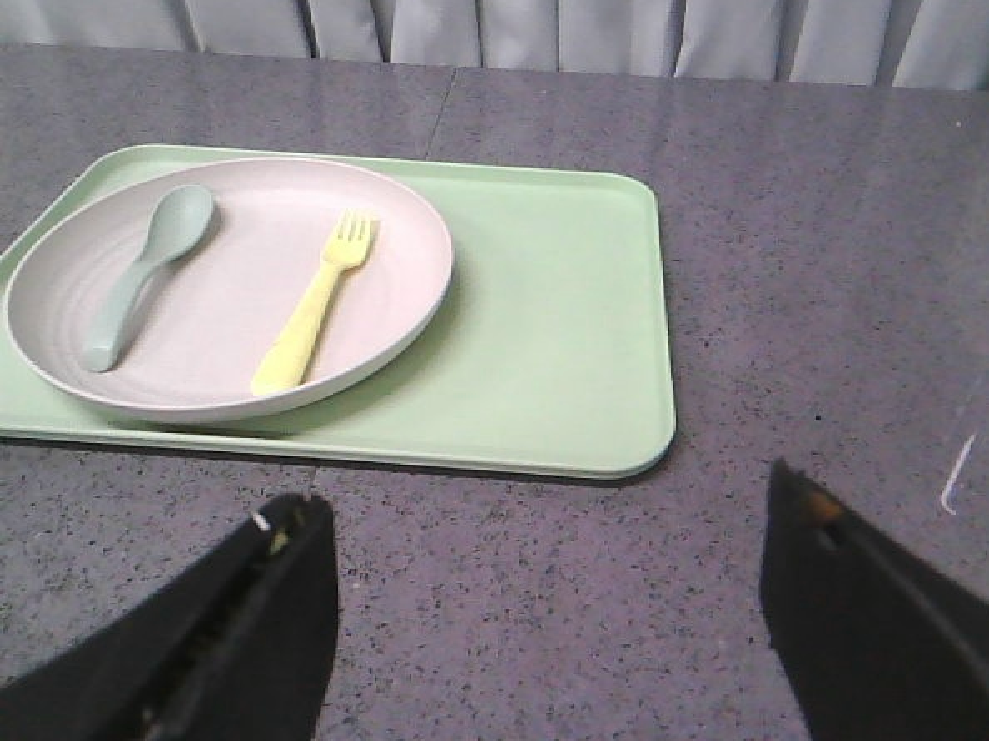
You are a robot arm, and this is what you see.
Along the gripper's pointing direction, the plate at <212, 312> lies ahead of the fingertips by 326 millimetres.
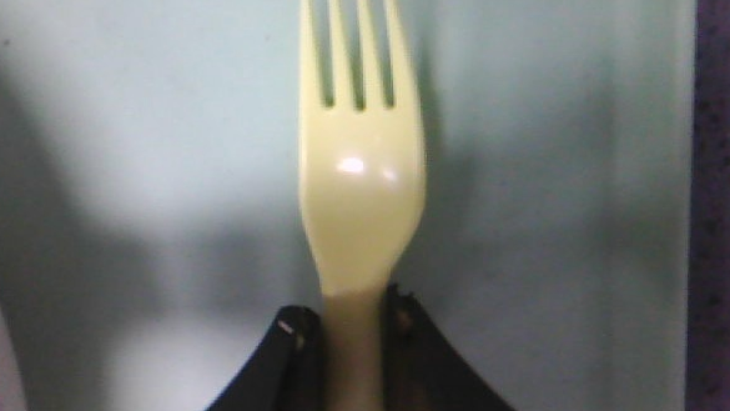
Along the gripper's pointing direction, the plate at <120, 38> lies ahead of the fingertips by 27 millimetres.
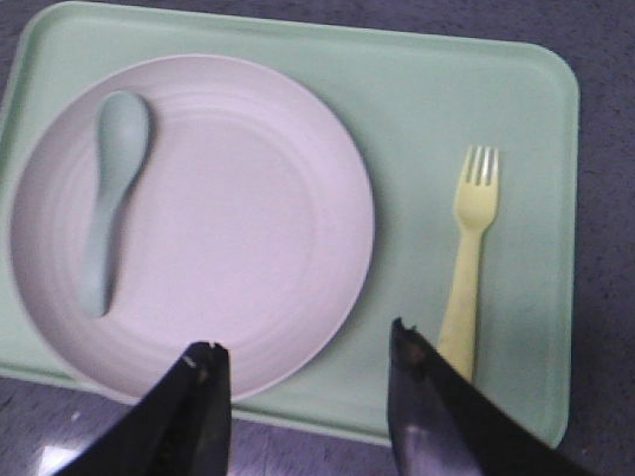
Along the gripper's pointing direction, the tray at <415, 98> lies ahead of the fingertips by 297 millimetres.
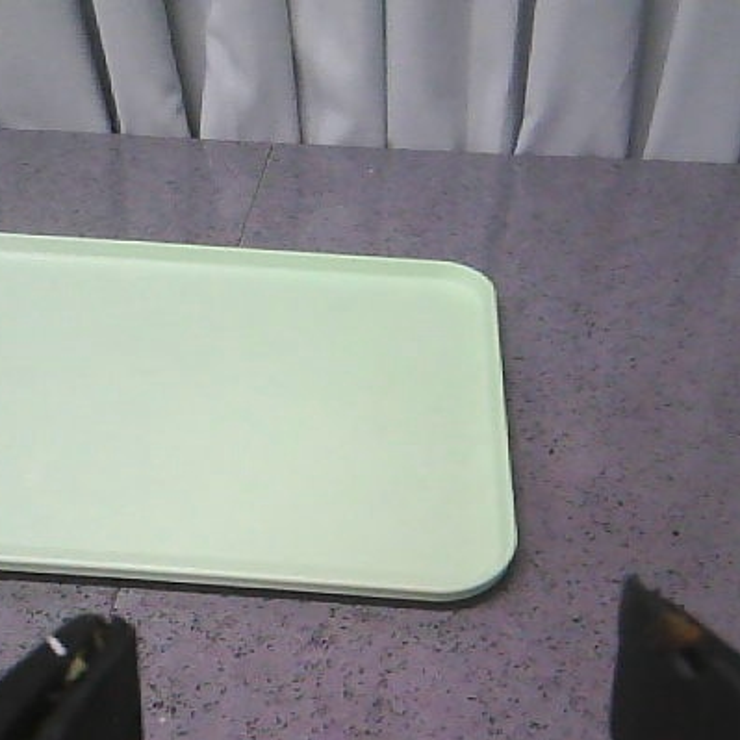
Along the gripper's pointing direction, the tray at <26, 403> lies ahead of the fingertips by 333 millimetres.
